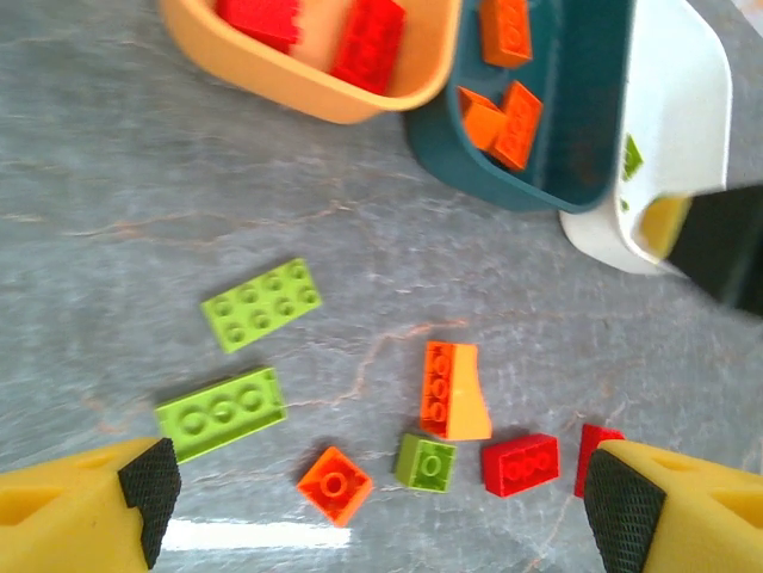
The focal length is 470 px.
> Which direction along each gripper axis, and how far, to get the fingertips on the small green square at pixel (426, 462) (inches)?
Right: 1.2 in / down: 6.5 in / forward: 6.2 in.
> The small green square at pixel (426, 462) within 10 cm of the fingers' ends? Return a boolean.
False
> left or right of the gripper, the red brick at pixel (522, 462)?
Right.
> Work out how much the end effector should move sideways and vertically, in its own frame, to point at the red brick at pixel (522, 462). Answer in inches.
Right: 4.2 in / down: 8.0 in.
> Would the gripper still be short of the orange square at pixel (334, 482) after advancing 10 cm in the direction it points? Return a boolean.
True
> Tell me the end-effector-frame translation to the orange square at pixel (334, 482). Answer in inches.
Left: 1.1 in / down: 6.1 in / forward: 5.2 in.
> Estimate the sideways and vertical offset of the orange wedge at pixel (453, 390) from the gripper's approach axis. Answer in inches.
Right: 1.9 in / down: 4.8 in.
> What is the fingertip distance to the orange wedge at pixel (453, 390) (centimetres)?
22.2 cm.
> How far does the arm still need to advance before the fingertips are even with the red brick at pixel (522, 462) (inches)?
7.7 in.
